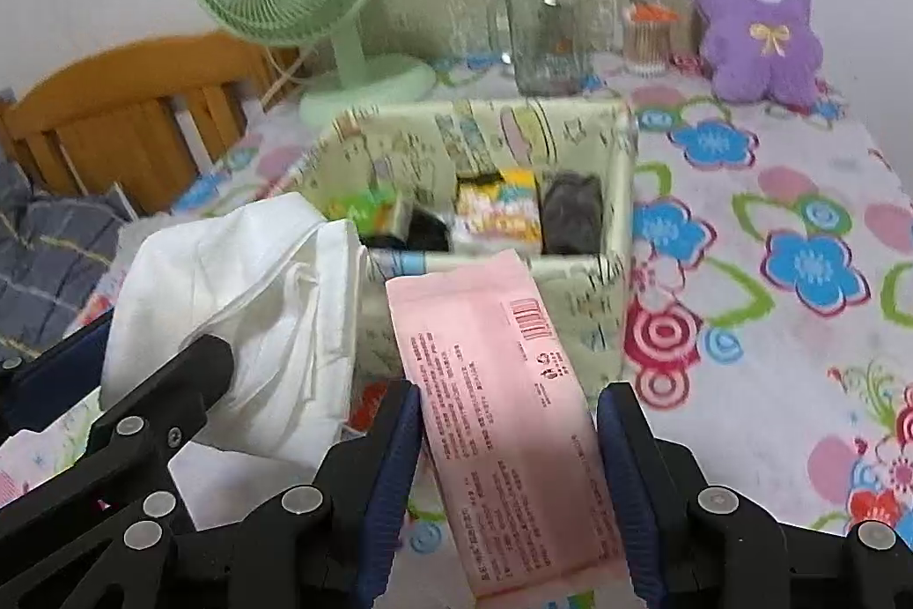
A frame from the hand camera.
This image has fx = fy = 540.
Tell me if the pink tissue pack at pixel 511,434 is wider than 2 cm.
yes
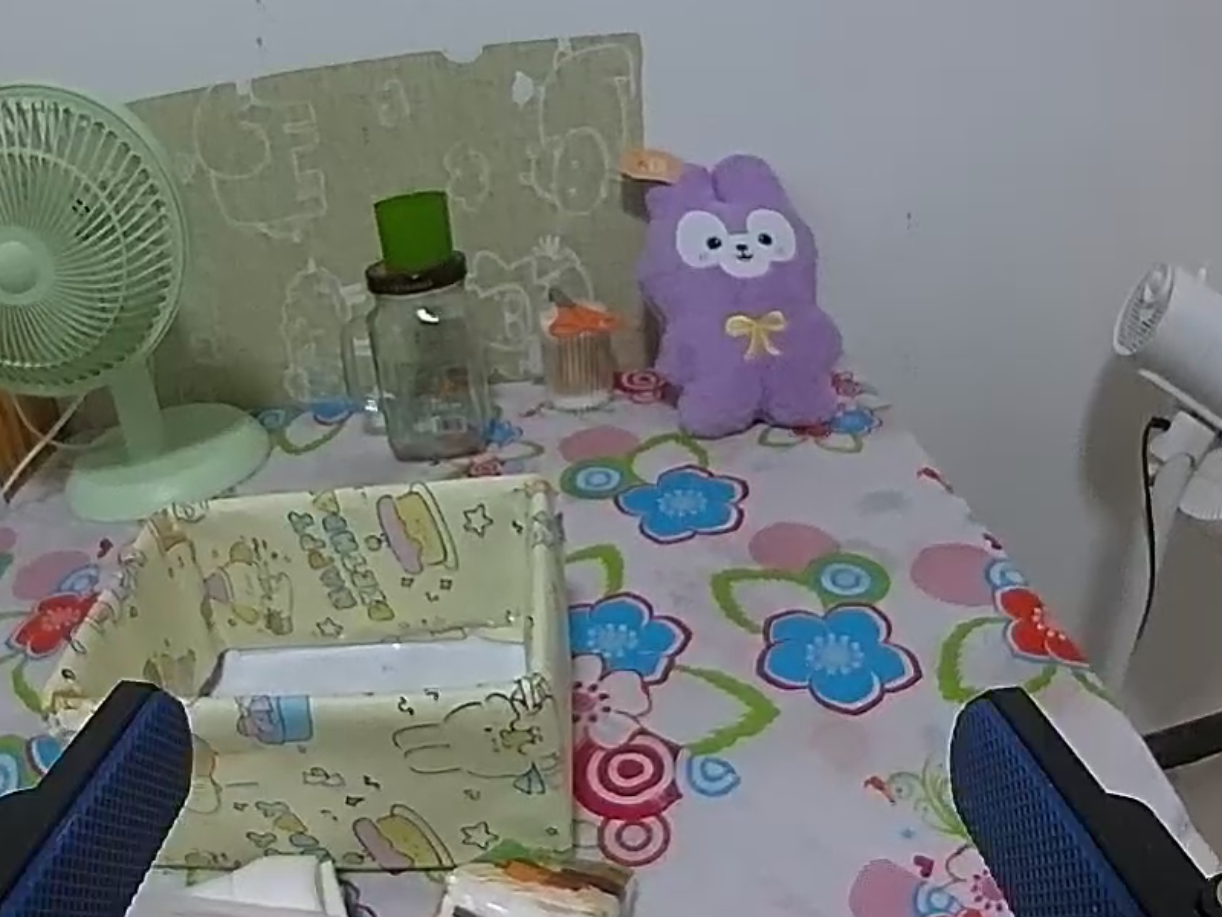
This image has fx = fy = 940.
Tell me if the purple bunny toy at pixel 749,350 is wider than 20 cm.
no
